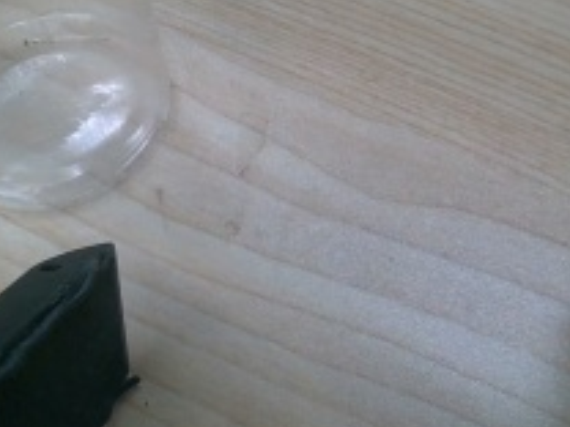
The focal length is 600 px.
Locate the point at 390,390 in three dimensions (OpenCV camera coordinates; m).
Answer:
(0.017, 0.029, 0.096)

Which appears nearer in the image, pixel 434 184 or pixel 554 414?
pixel 554 414

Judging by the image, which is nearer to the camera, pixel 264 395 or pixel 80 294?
pixel 80 294

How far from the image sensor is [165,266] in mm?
110

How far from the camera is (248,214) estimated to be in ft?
0.375

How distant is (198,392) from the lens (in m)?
0.098

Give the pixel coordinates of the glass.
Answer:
(50, 116)

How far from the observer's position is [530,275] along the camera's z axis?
0.344ft

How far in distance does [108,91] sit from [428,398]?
0.296 feet

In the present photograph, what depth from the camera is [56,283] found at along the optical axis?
75 mm

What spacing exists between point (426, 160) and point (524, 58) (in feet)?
0.121

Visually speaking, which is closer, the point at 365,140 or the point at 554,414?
the point at 554,414

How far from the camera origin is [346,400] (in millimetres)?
96

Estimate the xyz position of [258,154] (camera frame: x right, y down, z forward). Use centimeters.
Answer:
(-0.5, -1.2, 12.1)

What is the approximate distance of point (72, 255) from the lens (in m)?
0.083

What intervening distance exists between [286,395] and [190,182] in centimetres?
4.6

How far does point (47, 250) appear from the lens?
0.113 meters
